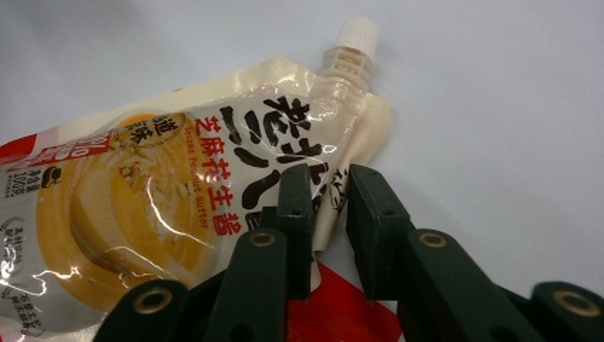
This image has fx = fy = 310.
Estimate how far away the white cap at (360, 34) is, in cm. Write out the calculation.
True size: about 1.6 cm
Edges: (341, 28), (377, 41)
Size in pixels = sqrt((377 - 341)^2 + (41 - 28)^2) = 38 px
Depth = focal length * true size / size in pixels = 310 * 1.6 / 38 = 13.1 cm
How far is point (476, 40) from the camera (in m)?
0.143
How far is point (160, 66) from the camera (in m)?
0.145
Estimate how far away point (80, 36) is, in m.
0.155
